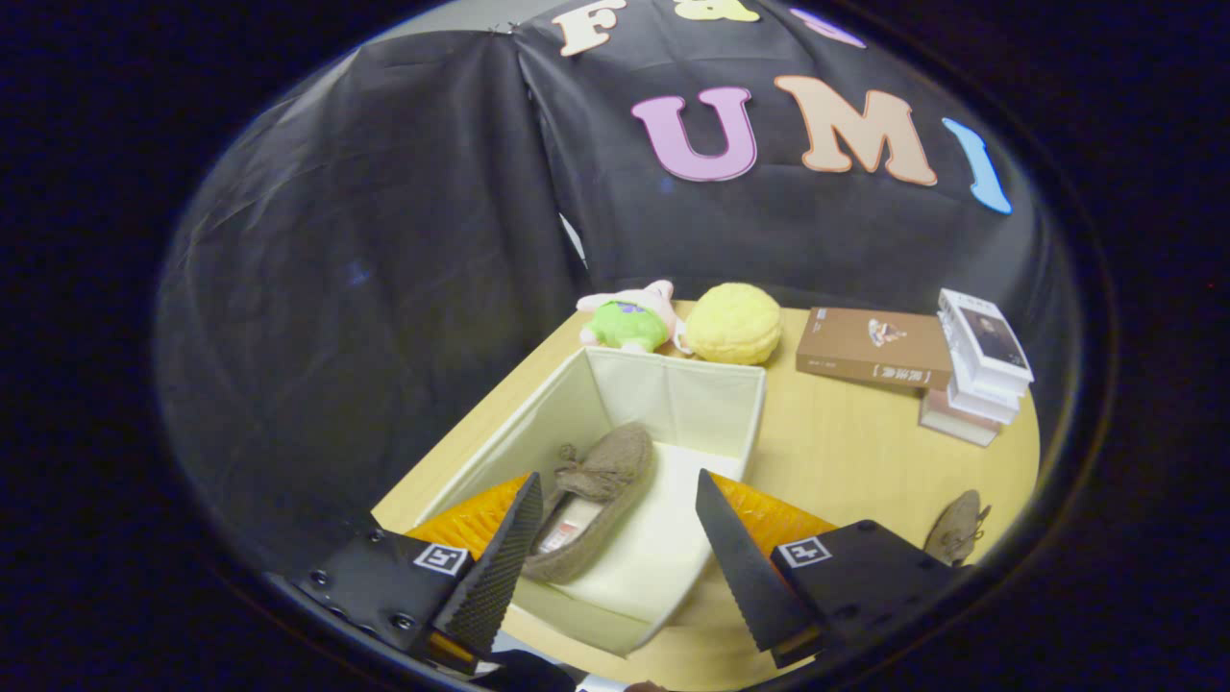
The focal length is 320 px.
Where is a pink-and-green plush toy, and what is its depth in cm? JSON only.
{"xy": [629, 319], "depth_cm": 55.2}
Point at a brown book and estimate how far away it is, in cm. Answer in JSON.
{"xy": [873, 348], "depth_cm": 39.5}
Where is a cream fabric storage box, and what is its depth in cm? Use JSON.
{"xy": [710, 384], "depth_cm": 29.0}
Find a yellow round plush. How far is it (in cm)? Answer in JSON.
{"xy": [733, 324], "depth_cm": 47.4}
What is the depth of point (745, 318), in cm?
47.4
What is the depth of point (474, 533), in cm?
8.3
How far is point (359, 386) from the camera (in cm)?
47.1
